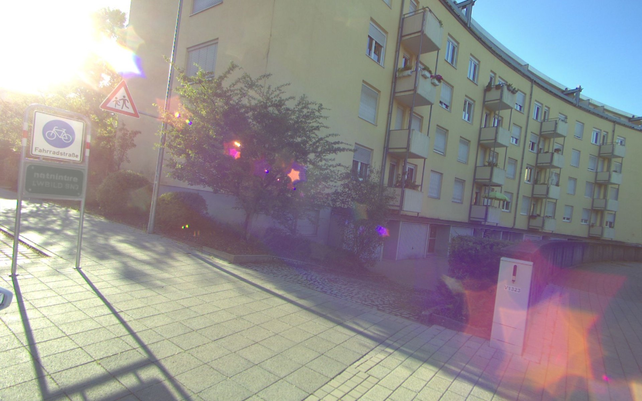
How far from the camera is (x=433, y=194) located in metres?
21.2

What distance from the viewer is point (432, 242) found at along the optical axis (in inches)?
869

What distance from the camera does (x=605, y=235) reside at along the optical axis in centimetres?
3402

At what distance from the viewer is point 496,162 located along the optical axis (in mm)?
26524

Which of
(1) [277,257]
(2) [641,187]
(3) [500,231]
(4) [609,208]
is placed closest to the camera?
(1) [277,257]

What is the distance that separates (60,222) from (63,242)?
2804mm

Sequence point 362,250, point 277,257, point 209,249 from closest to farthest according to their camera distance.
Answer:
point 209,249
point 277,257
point 362,250

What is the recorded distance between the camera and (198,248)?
7346 mm

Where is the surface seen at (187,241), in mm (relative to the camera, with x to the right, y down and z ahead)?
(-3239, 728, 7904)

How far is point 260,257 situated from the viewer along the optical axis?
724cm

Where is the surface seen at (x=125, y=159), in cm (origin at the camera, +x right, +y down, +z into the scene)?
(-973, -238, 1631)

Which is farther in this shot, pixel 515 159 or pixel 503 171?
pixel 515 159

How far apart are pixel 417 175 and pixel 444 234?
479 centimetres

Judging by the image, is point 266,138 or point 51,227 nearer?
point 266,138

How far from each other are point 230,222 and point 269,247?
9.76 feet

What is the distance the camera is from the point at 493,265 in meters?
5.38

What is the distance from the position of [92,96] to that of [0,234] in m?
24.4

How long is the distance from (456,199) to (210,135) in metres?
20.1

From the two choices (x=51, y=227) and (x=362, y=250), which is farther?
(x=362, y=250)

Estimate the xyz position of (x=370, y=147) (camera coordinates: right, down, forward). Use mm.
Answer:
(2326, -2870, 15892)

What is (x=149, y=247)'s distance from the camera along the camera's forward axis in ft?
23.0

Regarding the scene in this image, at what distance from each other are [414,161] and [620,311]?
13667mm

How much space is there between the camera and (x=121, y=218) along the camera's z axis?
10.5 metres
